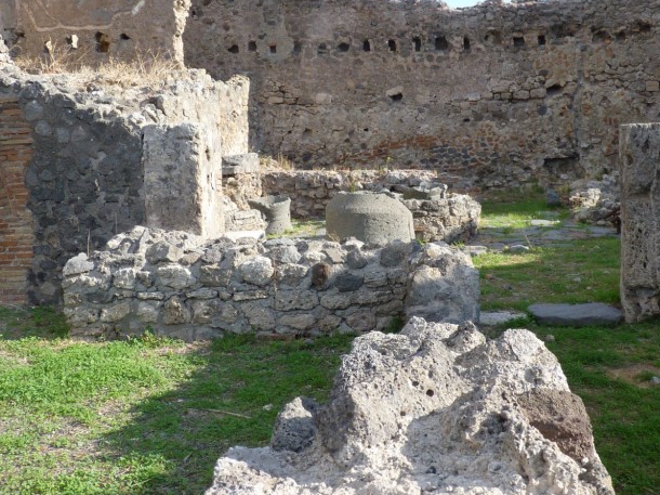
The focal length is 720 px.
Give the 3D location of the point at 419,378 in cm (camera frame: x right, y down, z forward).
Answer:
(36, 53, 292)

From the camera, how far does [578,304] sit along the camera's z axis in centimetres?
675

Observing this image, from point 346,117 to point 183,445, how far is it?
49.3 feet

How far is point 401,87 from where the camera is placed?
18179 mm

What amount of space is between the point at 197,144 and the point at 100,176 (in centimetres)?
106

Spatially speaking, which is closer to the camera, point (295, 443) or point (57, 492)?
point (295, 443)

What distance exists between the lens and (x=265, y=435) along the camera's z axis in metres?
4.23

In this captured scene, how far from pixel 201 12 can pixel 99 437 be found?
16033 mm

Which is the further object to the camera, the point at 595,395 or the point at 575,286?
the point at 575,286

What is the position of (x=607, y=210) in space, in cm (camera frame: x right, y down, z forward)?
(484, -64, 1231)

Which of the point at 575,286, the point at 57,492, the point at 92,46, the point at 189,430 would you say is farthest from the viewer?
the point at 92,46

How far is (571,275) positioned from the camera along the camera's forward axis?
825 centimetres

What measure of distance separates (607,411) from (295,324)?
8.77 feet

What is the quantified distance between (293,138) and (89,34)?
5482 mm

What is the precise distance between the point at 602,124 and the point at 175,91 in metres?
11.6

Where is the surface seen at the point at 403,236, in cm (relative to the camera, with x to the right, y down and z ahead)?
(105, -16, 1031)

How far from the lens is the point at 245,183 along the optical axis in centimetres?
1416

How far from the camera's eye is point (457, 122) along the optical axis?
18.1 m

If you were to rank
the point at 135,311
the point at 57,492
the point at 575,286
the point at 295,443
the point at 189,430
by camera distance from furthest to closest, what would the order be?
the point at 575,286 > the point at 135,311 > the point at 189,430 > the point at 57,492 > the point at 295,443

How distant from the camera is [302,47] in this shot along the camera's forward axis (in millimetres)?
18511

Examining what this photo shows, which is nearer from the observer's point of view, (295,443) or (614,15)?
(295,443)

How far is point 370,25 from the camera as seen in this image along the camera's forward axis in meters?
18.2

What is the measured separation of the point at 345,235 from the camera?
10.3 metres
